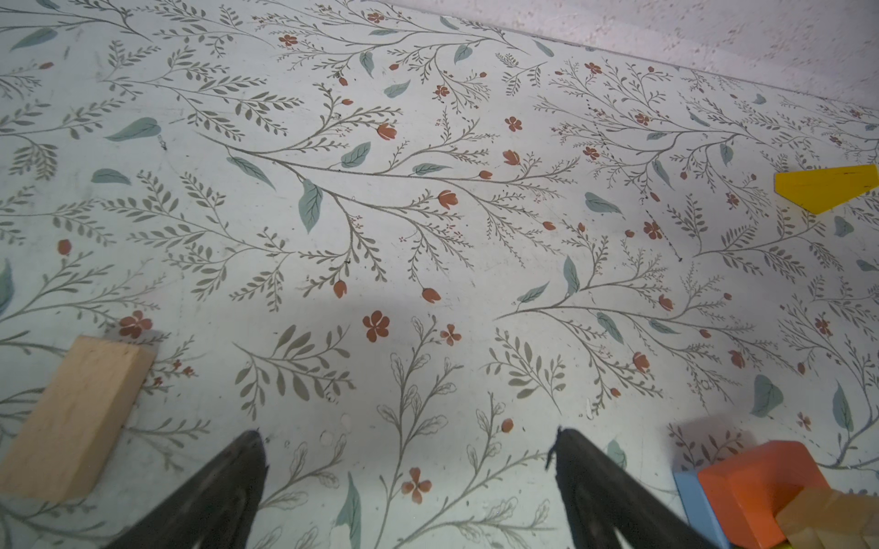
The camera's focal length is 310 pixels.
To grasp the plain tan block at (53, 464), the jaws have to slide left.
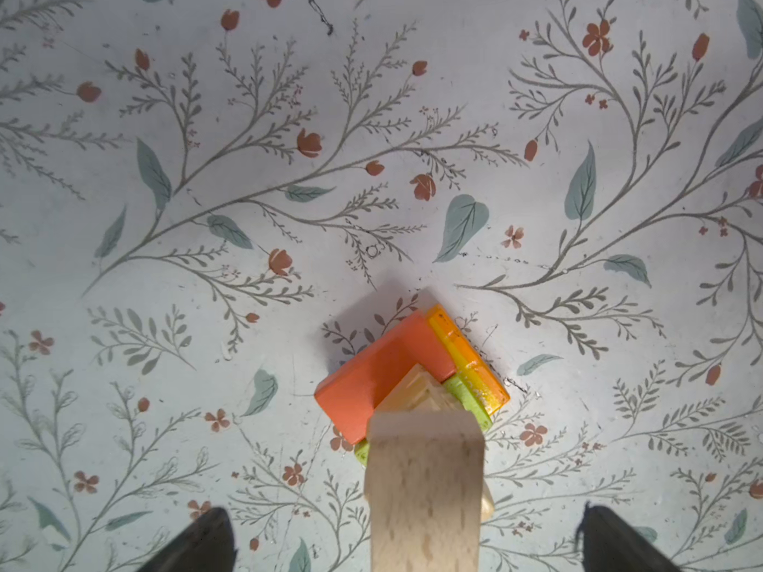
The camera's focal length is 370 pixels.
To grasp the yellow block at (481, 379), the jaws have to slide right.
